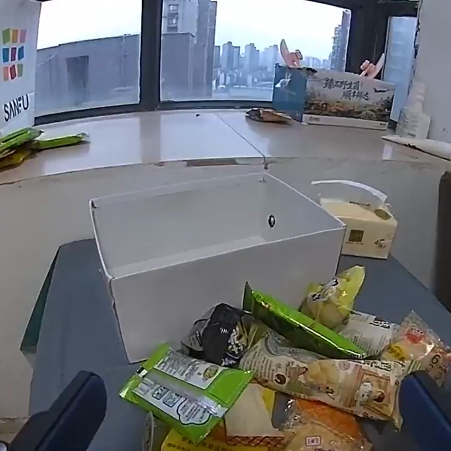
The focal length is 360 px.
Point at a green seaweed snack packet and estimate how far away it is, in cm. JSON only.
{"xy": [305, 333], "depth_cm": 34.4}
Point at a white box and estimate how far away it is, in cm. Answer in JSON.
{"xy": [179, 249], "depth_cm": 56.6}
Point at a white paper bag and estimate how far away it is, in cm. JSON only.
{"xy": [2, 19], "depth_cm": 50.4}
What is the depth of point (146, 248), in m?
0.534
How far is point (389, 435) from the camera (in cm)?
32.4
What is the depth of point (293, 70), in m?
0.894
